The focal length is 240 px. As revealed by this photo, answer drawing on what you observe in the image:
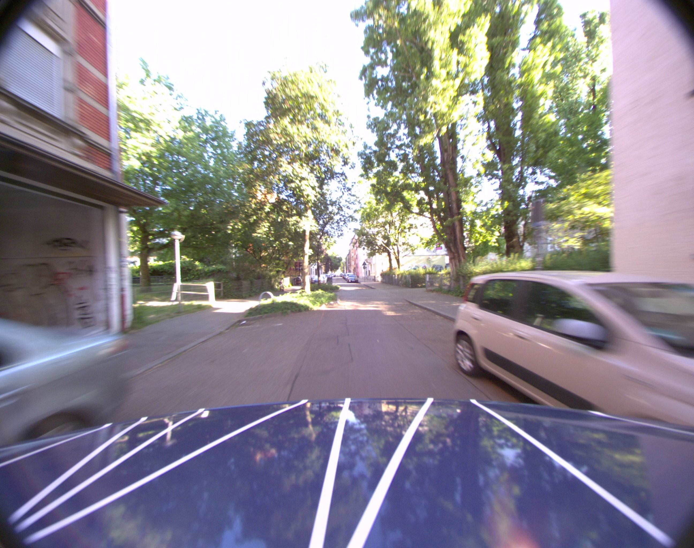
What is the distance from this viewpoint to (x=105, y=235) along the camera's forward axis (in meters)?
6.28

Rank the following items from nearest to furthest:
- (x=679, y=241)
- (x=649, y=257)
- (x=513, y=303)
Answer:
(x=513, y=303) < (x=679, y=241) < (x=649, y=257)

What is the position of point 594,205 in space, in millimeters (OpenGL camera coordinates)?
(9452, 2712, -9348)

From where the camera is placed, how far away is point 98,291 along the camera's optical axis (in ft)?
20.2

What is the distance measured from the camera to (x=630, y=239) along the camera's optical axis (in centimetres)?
498

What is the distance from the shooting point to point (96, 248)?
20.1 ft

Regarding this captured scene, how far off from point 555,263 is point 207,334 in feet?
34.1

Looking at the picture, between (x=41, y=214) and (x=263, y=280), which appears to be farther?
(x=263, y=280)

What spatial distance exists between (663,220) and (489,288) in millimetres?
4220

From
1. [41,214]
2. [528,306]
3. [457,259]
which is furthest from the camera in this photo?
[457,259]

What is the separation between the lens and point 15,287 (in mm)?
6128

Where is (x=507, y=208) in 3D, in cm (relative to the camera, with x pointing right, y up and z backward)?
(847, 360, -1295)

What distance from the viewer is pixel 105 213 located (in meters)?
6.29

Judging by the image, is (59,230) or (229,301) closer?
(59,230)

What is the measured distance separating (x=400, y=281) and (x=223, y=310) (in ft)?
55.8

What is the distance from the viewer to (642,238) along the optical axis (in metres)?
4.77

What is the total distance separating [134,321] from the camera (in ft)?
24.6

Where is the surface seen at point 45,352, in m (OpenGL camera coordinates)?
(-2.66, -0.67, -2.14)

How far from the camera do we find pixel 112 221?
6455 mm

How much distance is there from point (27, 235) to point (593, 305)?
10903 millimetres

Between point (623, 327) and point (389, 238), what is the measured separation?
2777 cm

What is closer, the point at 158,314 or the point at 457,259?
the point at 158,314

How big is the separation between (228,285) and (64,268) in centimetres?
924
